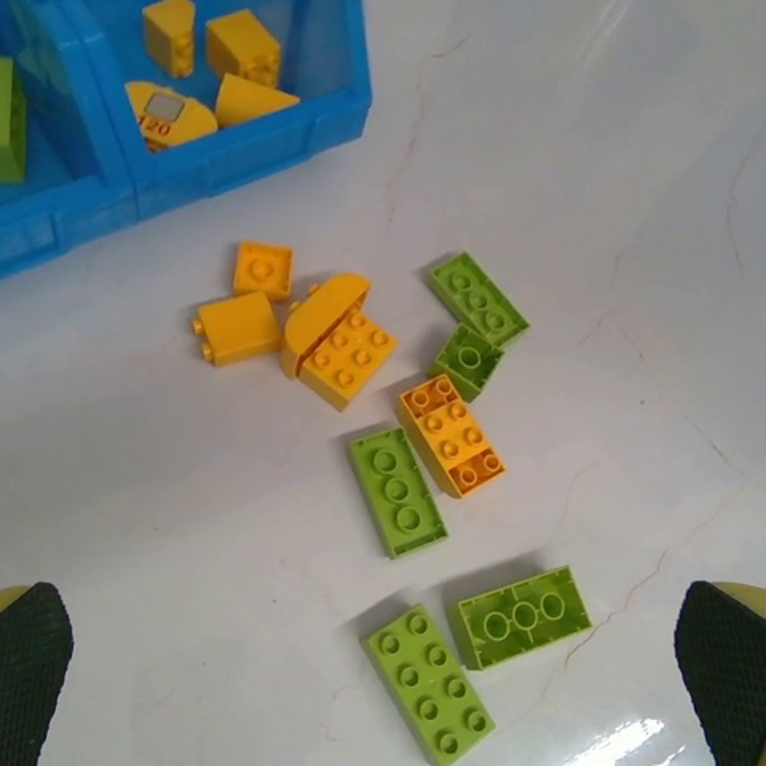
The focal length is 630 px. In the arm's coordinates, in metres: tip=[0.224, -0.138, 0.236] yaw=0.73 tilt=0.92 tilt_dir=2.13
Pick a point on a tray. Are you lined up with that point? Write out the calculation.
Tray: pixel (88, 200)
Where the gripper would land if it went straight down: (264, 665)
Error right in the picture: about -0.103 m
Error up in the picture: about 0.206 m
Picture right, in the arm's axes = (cos(yaw), sin(yaw)) = (cos(0.73), sin(0.73)) = (0.745, 0.667)
Picture up, in the arm's axes = (-sin(yaw), cos(yaw)) = (-0.667, 0.745)
Move = error right * picture right + error up * picture up = -0.103 * (0.745, 0.667) + 0.206 * (-0.667, 0.745) = (-0.214, 0.085) m
New position = tip + move = (0.224, -0.138) + (-0.214, 0.085) = (0.010, -0.053) m
Distance to move = sqrt((-0.214)^2 + 0.085^2) = 0.230 m
Lined up (within 0.02 m)? 0.230 >= 0.02, so no
